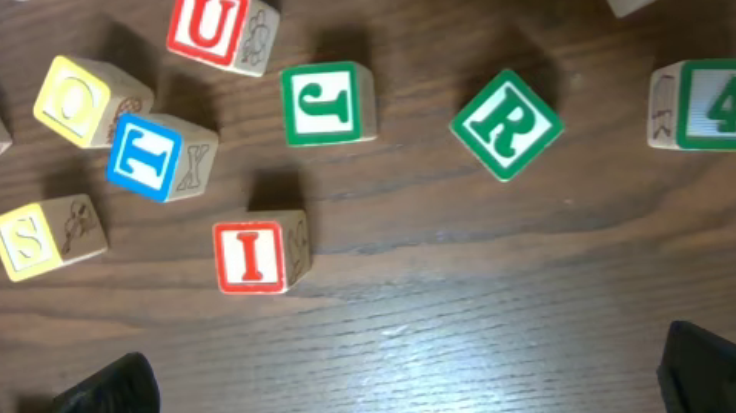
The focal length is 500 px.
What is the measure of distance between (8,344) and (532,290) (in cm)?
27.6

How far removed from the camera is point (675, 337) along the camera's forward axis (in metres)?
0.088

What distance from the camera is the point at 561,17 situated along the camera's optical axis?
0.193 metres

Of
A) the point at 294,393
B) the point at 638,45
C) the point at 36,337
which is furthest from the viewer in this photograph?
the point at 36,337

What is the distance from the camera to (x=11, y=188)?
0.864 ft

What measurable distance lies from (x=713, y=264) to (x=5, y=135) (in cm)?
33.3

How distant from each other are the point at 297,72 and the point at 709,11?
0.521ft

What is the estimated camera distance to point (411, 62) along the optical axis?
8.24 inches

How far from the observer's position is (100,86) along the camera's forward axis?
0.687 feet

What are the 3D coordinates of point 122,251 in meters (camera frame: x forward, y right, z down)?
(0.254, -0.122, 0.022)

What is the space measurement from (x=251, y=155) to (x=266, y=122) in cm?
1.7

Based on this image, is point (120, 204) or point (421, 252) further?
point (120, 204)

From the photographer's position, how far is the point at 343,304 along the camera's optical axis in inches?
9.12

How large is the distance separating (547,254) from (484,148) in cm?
6.1

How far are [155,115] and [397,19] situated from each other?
0.113m

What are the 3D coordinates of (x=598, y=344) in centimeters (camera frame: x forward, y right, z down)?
(20.8, 9.9, 5.9)

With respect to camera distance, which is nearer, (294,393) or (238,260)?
(238,260)

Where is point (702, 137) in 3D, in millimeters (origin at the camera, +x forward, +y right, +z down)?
(161, 113, -23)

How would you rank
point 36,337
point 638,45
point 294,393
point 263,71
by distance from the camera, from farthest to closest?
point 36,337
point 294,393
point 263,71
point 638,45

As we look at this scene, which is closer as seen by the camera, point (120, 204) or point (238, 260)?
point (238, 260)

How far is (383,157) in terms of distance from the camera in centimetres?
21.8

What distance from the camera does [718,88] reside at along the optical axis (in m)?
0.158

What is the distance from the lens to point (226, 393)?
9.94 inches
